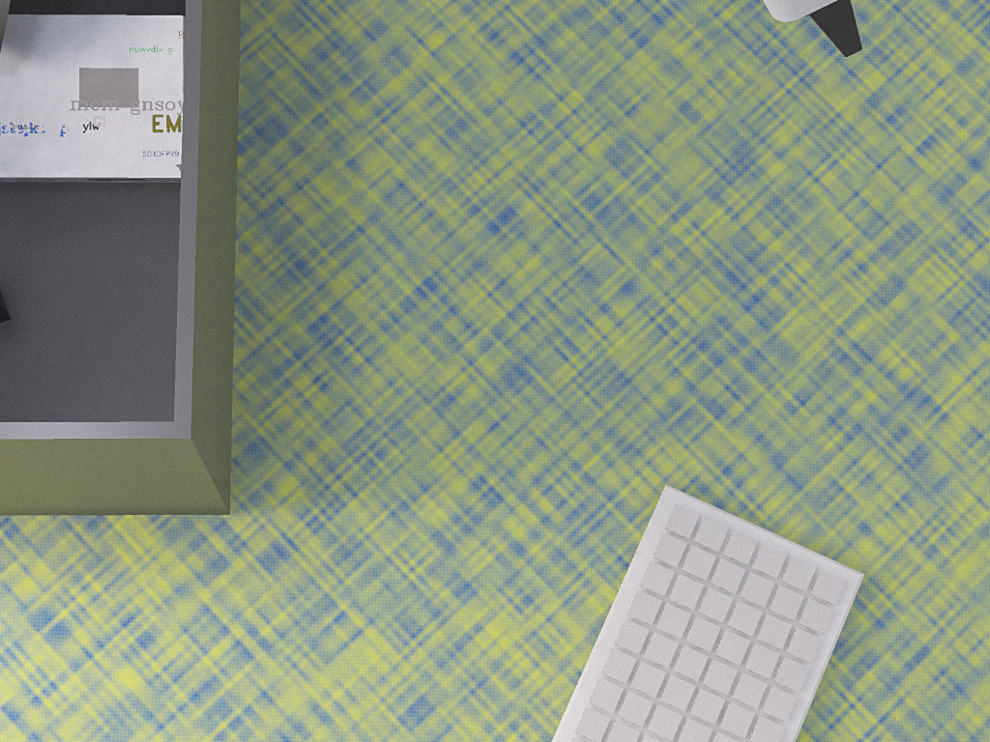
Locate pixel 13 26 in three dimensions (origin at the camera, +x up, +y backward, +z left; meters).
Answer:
(0.204, -1.223, 0.286)

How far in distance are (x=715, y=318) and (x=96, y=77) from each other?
0.405 meters

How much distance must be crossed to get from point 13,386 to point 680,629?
0.429 m

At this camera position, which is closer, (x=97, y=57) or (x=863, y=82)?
(x=97, y=57)

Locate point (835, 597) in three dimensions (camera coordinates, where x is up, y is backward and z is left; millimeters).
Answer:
(-135, -1229, -203)

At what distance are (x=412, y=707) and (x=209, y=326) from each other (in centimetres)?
26.6

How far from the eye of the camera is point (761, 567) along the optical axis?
123.2 cm

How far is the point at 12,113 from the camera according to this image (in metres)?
1.225

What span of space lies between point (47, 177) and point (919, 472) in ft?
1.828

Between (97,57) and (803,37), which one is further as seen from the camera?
(803,37)

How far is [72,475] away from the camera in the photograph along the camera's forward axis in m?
1.123

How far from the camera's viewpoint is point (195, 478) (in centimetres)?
113.4

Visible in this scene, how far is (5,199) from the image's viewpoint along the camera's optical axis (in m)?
1.285

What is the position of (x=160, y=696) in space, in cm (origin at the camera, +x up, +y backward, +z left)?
(-19.2, -121.8, 19.8)

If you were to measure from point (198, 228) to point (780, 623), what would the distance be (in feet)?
1.385

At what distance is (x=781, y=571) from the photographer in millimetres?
1235

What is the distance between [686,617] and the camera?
122.3 cm

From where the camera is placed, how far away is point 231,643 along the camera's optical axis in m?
1.227

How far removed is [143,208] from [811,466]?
0.444 m

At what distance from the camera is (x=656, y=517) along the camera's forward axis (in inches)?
48.83
